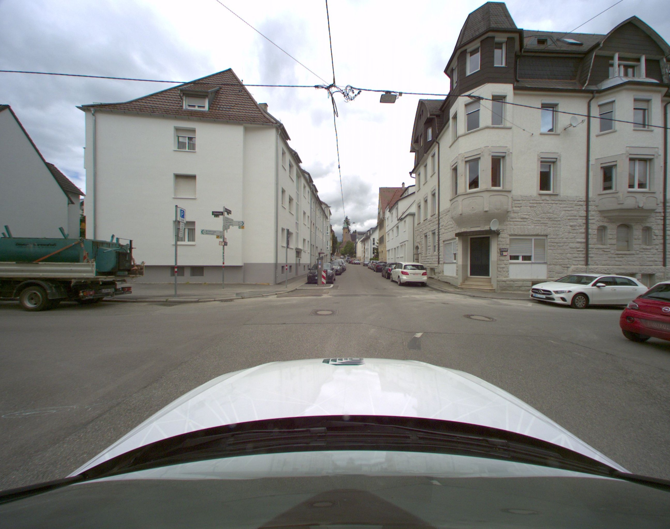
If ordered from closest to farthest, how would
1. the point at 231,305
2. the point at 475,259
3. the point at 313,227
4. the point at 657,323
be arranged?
the point at 657,323, the point at 231,305, the point at 475,259, the point at 313,227

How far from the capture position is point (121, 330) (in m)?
5.49

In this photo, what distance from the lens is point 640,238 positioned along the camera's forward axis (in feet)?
46.7

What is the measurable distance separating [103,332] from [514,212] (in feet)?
57.3

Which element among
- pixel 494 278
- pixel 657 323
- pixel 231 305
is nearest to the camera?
pixel 657 323

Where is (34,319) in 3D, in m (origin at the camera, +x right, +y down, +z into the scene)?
(-7.79, 1.41, 6.40)

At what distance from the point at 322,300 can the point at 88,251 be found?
763 cm

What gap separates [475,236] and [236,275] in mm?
14661

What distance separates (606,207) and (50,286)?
24.5 meters

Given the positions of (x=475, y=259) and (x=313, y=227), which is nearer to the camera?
(x=475, y=259)

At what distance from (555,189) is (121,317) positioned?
20234mm

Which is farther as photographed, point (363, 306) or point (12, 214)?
point (12, 214)

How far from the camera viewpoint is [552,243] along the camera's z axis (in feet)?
45.8

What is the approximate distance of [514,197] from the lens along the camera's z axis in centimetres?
1382

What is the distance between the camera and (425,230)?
22.5 m

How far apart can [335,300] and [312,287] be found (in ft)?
15.4

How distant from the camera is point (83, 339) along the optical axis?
193 inches

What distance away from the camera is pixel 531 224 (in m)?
13.9

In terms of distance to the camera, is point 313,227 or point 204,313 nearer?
point 204,313

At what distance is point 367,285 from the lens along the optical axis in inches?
611

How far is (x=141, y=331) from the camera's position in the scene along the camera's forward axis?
214 inches

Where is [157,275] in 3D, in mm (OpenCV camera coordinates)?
(-10853, 721, 14925)

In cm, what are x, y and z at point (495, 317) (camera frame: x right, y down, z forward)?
(459, 159, 740)
